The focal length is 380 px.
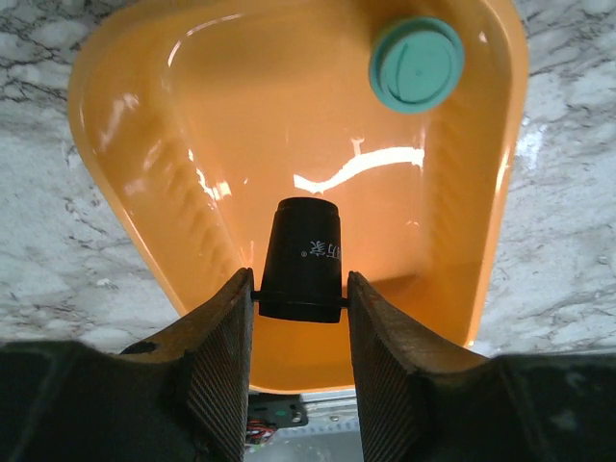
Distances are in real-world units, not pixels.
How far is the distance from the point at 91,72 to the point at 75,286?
0.215 m

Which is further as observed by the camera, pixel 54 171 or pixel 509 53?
pixel 54 171

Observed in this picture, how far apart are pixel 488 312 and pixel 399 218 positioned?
5.57 inches

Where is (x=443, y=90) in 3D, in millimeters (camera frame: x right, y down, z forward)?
(54, -56, 148)

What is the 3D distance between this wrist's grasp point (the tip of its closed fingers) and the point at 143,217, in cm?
7.5

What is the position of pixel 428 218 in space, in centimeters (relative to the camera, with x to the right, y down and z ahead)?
(7.7, -0.9, 24.1)

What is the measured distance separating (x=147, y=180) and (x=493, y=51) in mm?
150

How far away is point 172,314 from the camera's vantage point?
0.308m

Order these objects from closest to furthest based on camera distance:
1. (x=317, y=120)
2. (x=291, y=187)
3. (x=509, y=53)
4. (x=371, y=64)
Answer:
(x=509, y=53) → (x=371, y=64) → (x=317, y=120) → (x=291, y=187)

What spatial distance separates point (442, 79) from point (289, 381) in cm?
21.3

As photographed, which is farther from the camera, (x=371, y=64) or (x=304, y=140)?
(x=304, y=140)

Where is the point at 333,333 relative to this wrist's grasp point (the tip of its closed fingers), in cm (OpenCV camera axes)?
(2.6, 5.8, 13.5)

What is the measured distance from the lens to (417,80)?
0.145m

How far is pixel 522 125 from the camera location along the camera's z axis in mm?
208

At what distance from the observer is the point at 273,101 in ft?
0.633

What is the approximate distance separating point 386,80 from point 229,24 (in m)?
0.077

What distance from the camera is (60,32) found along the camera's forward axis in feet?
0.563

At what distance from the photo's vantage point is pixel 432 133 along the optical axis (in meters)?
0.202

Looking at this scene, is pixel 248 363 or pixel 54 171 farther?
pixel 54 171

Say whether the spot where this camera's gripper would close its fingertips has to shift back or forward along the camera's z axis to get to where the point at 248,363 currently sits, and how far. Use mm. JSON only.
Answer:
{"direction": "back", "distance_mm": 28}

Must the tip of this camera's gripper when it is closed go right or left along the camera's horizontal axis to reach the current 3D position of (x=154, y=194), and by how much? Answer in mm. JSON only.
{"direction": "left", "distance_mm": 67}

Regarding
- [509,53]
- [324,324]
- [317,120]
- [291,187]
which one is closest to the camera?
[509,53]

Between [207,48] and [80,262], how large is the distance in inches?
7.20

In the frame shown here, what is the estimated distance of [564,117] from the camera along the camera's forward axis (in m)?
0.205

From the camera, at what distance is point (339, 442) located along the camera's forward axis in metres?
0.475

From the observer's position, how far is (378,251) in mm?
264

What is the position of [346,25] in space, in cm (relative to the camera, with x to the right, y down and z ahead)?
(1.8, -9.4, 17.0)
